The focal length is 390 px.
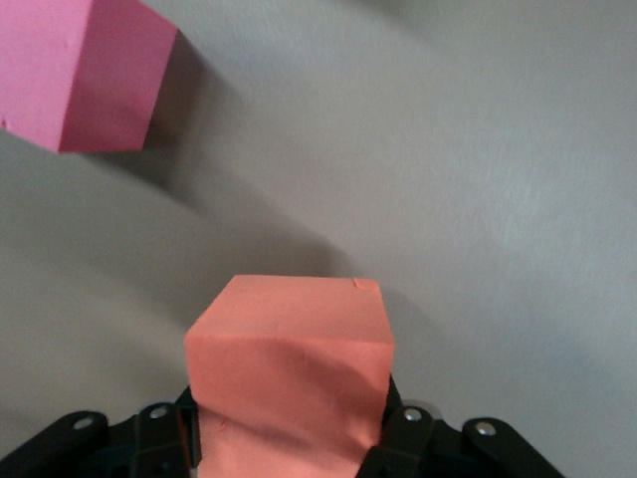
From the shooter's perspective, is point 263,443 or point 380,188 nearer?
point 263,443

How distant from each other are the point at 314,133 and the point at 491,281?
11.5cm

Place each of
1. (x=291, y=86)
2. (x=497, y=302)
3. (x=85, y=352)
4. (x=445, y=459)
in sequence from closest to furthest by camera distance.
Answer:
(x=445, y=459) → (x=291, y=86) → (x=497, y=302) → (x=85, y=352)

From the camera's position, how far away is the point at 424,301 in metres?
0.201

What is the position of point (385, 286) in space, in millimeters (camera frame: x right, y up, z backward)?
(33, -22, -200)

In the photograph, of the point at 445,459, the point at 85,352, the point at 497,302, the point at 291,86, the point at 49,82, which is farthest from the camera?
the point at 85,352

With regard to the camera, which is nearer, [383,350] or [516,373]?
[383,350]

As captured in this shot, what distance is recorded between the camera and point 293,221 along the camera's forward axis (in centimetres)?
19.3

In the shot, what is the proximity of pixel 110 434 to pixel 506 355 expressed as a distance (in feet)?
0.614

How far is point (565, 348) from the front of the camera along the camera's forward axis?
0.668ft

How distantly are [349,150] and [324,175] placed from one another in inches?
0.65

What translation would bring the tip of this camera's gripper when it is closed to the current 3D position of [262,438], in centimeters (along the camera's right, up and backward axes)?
(-0.8, 0.2, 4.5)

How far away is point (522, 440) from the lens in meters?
0.101

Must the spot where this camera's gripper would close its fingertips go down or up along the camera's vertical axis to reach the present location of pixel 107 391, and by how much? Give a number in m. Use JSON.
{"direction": "down", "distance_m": 0.026}

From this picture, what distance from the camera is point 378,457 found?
0.288ft

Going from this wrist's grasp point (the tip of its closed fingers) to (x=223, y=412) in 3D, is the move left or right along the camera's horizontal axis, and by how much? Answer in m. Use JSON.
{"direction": "left", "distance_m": 0.020}

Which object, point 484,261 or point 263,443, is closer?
point 263,443

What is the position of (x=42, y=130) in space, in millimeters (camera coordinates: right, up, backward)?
(-94, 38, -129)

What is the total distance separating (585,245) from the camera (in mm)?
189

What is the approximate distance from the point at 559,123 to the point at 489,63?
43mm

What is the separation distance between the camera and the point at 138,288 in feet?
0.683

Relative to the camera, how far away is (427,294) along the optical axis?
20.0 centimetres

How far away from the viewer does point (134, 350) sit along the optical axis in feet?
0.717

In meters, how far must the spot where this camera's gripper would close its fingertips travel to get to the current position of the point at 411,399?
0.085

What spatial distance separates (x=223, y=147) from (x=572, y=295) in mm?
191

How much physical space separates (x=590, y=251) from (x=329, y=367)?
0.510ft

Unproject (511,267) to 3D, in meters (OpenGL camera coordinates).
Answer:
(0.095, -0.012, -0.193)
